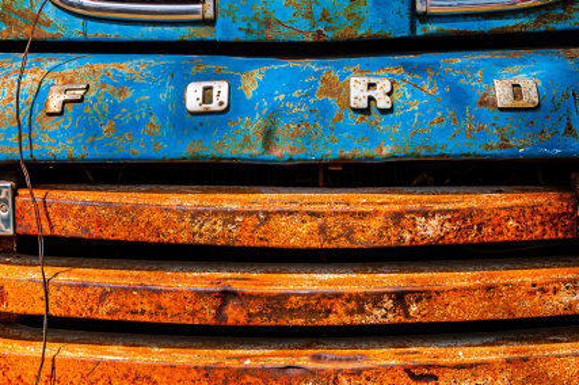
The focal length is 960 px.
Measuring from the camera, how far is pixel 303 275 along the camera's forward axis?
5.50ft

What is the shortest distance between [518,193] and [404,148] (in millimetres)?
220

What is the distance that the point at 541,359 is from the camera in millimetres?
1653

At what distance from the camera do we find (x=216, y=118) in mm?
1734

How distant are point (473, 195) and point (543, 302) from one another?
0.22m

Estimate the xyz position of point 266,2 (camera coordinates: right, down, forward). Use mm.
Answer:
(-44, -374, 1904)

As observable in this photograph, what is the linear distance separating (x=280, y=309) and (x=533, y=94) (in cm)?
59

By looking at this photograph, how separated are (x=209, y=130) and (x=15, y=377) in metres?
0.56

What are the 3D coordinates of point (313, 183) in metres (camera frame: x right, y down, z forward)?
(0.05, -0.02, 1.78)

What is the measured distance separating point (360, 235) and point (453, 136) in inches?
9.6

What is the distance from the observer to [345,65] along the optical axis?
1.77 m

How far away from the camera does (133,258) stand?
1.83 metres

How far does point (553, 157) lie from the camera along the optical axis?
1.68 meters

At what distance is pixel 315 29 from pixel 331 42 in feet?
0.16

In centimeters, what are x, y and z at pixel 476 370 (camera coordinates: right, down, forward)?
(33, 31, 165)

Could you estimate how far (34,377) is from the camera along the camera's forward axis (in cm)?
174

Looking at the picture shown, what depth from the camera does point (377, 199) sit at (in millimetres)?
1674

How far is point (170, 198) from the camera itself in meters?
1.72
